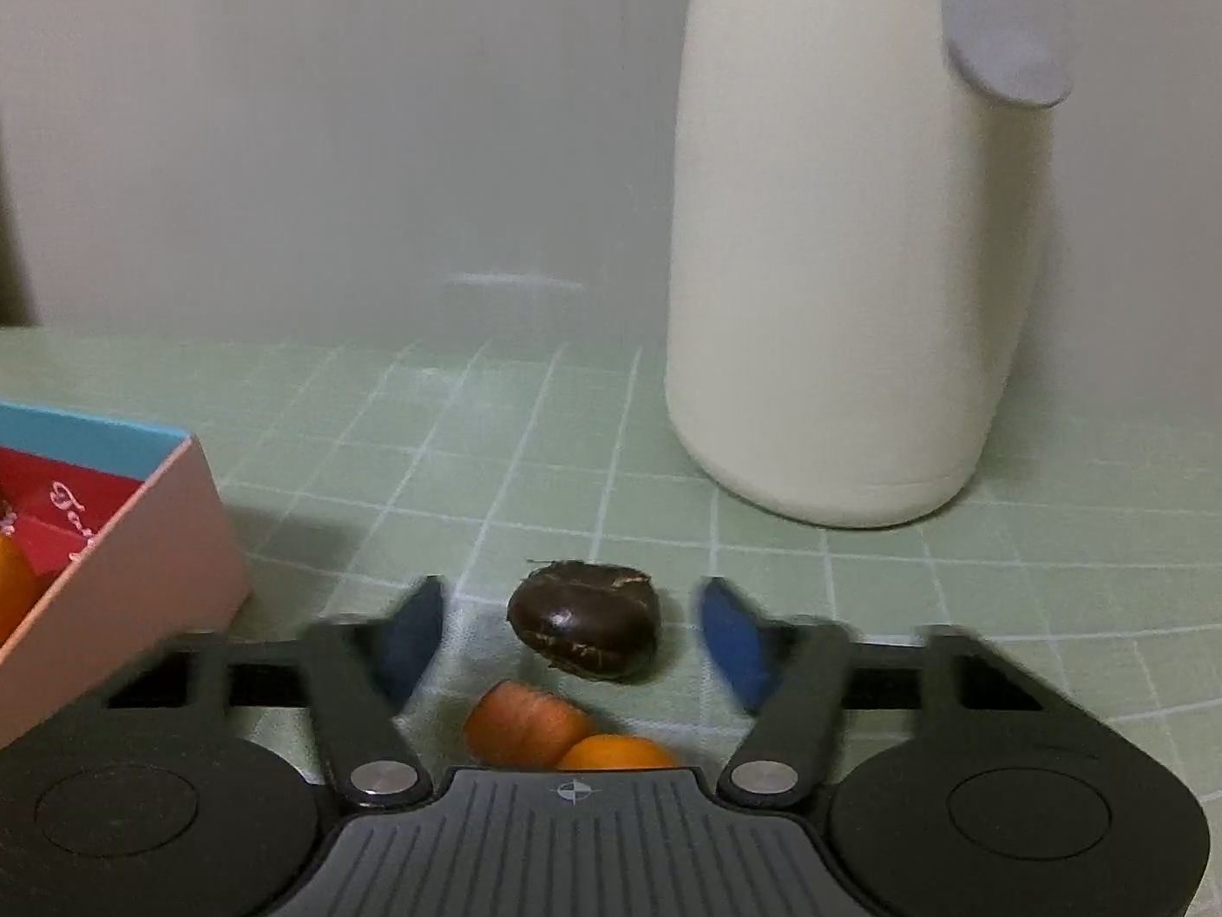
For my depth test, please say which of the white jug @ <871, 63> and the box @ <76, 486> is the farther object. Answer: Looks like the box.
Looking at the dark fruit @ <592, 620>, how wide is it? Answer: 3.6 centimetres, roughly.
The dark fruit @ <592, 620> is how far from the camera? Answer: The depth is 14.5 centimetres.
